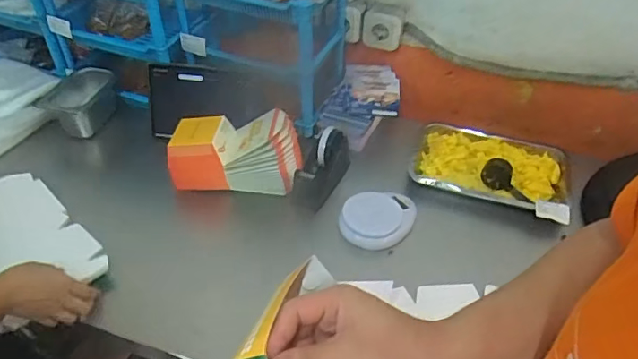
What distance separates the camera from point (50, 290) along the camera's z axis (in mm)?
736

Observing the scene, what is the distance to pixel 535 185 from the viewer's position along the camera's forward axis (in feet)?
3.286

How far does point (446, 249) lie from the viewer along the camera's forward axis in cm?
89.5

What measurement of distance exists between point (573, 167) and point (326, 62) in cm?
56.9

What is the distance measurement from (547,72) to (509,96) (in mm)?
90

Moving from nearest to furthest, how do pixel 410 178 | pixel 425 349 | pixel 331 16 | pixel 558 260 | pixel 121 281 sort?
pixel 425 349 < pixel 558 260 < pixel 121 281 < pixel 410 178 < pixel 331 16

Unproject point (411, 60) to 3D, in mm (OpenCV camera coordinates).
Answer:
(206, -264, 1137)

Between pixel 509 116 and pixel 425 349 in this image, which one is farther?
pixel 509 116

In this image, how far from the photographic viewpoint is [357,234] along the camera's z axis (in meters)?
0.916

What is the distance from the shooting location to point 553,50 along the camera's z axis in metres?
1.010

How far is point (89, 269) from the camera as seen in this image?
32.17 inches

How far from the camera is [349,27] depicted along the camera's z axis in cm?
110.2

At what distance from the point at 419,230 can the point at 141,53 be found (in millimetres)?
707

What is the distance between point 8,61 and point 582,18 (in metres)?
1.303

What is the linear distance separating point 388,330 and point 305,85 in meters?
0.840

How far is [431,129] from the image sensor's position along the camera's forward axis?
1.089 metres

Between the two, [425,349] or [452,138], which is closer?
[425,349]

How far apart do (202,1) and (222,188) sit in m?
0.381

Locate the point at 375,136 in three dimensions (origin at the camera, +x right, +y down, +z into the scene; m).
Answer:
(0.125, -0.095, 1.129)

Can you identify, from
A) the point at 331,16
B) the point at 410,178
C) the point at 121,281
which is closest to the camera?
the point at 121,281

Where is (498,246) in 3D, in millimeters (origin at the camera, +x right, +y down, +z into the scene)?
(308, 115, 884)

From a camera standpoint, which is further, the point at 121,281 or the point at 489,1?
the point at 489,1

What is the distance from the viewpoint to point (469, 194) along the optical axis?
98.4 centimetres
